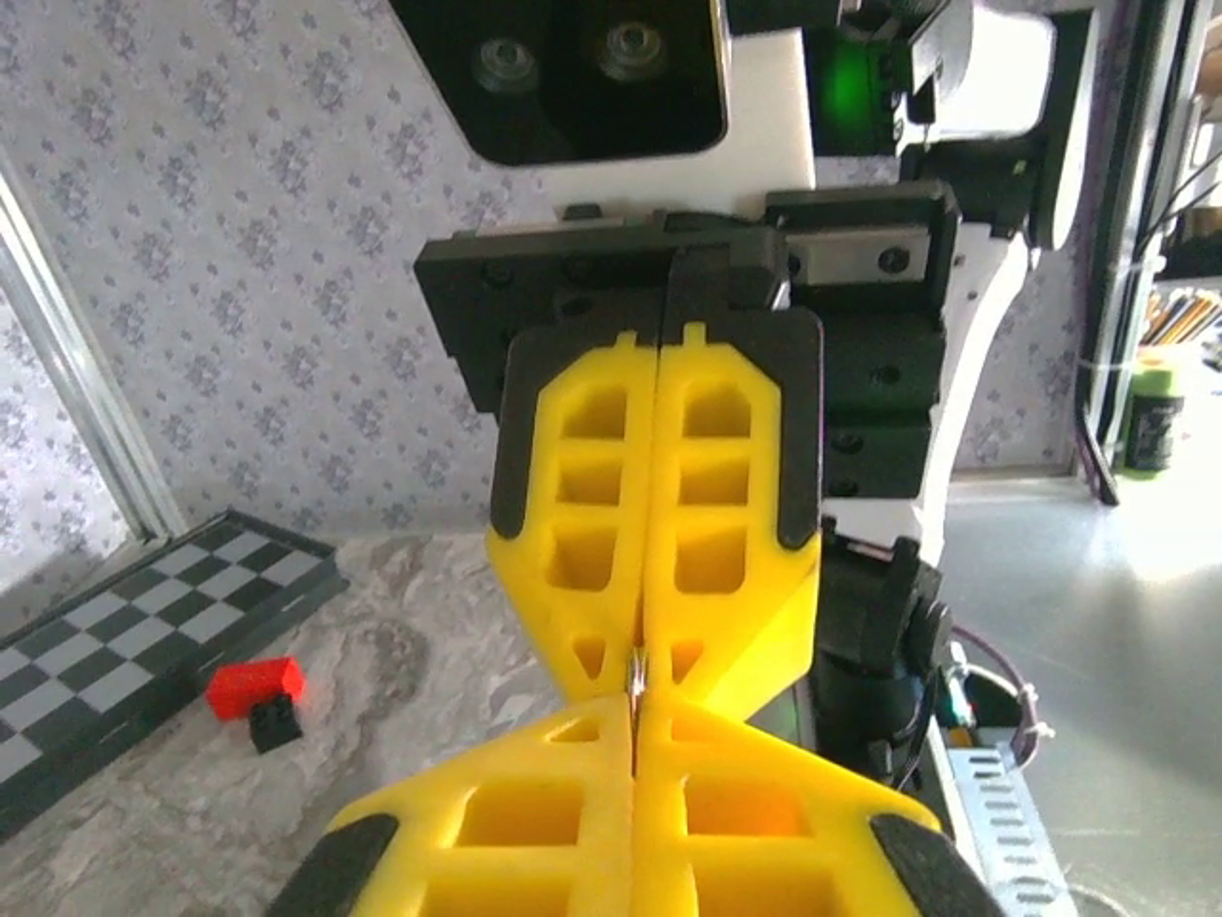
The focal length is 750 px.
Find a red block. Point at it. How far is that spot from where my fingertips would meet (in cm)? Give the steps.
Where the fingertips would meet: pixel (630, 741), depth: about 9.3 cm
Red block: pixel (239, 686), depth: about 56.3 cm
Forward = object depth - fingertip depth = 56.3 - 9.3 = 47.0 cm
Right of the fingertips: about -28.9 cm
Down from the fingertips: about 13.7 cm
Straight-line distance = sqrt(forward^2 + right^2 + down^2) = sqrt(47.0^2 + (-28.9)^2 + 13.7^2) = 56.8 cm
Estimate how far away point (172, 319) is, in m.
0.779
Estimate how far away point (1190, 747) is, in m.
0.452
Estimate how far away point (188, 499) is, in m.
0.893
